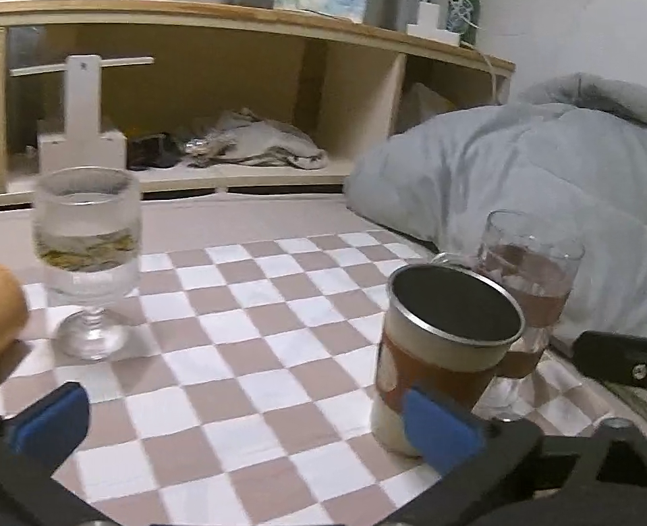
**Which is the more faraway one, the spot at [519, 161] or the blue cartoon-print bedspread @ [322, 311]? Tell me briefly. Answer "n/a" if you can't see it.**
n/a

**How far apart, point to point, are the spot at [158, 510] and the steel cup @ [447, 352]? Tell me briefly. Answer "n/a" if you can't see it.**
They're about 17.6 cm apart.

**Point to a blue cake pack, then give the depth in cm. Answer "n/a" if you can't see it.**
n/a

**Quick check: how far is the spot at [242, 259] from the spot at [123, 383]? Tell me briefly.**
Best guess: 21.0 cm.

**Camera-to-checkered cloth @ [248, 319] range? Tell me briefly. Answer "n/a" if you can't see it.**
It's about 41.5 cm away.

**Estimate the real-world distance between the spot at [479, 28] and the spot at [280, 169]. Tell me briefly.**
Roughly 69.4 cm in a straight line.

